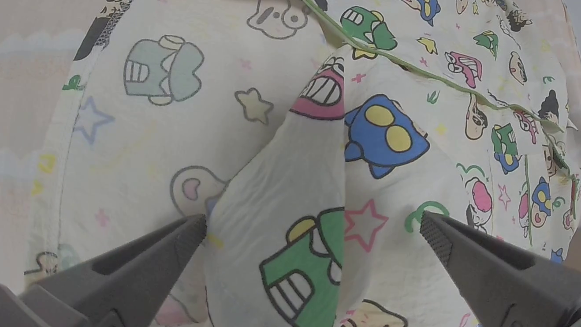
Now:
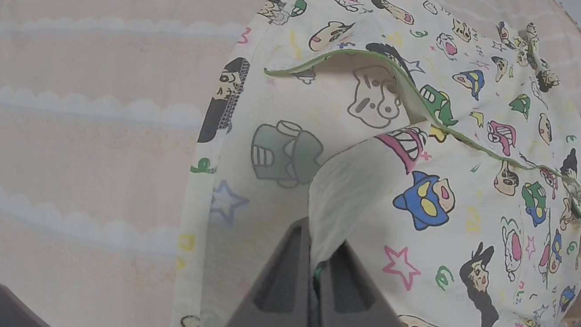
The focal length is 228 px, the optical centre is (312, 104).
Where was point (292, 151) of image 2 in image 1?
[171, 65]
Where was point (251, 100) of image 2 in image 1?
[136, 17]
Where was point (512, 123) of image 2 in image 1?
[477, 56]
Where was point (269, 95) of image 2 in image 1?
[157, 11]
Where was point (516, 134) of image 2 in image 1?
[483, 69]
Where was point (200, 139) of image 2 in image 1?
[76, 57]
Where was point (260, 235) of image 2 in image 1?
[120, 159]
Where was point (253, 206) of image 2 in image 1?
[117, 125]
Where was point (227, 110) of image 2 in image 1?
[107, 27]
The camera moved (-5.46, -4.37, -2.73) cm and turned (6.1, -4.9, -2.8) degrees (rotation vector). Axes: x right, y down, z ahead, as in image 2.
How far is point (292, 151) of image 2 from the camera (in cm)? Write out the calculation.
Match in image 1: (171, 65)
Lens distortion: too large to triangulate
Depth ~ 14.8 cm
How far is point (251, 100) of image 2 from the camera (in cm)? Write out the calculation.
Match in image 1: (136, 17)
Lens distortion: too large to triangulate
Depth ~ 15.6 cm
